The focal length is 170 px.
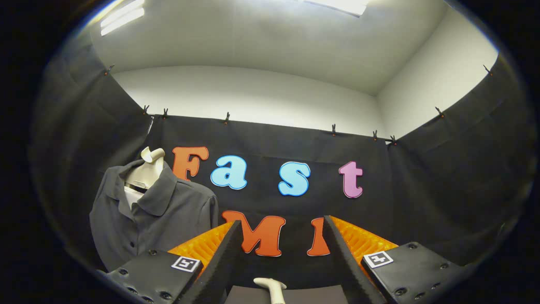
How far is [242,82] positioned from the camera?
2153 millimetres

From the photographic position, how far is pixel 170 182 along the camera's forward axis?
1.210 feet

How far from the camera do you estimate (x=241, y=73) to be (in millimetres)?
2237

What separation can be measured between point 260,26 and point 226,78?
99.0cm

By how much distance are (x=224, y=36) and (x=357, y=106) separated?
7.226 ft

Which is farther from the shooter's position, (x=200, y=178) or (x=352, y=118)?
(x=352, y=118)

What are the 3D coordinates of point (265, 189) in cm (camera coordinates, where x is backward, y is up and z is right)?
(-105.5, -27.3, -3.0)

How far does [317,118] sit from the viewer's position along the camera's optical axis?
6.497 ft

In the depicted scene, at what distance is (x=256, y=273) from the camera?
2.595ft

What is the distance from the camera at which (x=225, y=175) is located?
107.5 centimetres

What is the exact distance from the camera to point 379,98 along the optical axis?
2198 millimetres

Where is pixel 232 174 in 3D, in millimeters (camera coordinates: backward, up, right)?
(-1082, -168, -246)

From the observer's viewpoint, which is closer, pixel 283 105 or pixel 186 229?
pixel 186 229

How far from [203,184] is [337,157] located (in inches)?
37.97

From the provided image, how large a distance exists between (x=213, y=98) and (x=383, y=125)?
2.387 meters

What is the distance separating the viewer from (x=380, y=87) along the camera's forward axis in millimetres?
2101

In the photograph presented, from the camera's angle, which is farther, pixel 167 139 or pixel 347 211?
pixel 167 139

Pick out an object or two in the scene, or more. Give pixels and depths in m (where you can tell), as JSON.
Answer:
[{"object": "grey shirt", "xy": [153, 222], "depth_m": 0.307}, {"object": "pale dummy", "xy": [147, 167], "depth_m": 0.403}, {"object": "white hose", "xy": [273, 297]}]
